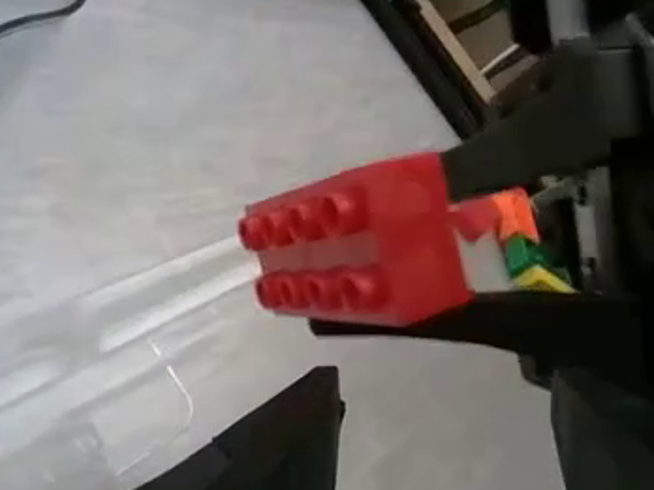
How far away from the viewer does the spot at (275, 162) sit? (in mm) 401 mm
Tell me by how much the spot at (369, 21) is farther from the camera than the spot at (273, 417). (in mm) 528 mm
The spot at (309, 428) vs the spot at (346, 209): is the first one farther from the camera? Yes or no? no
How far is the spot at (641, 459) from me, looking through this camera? (in mm) 69 mm
depth of the spot at (233, 470)
(in mm) 66 mm
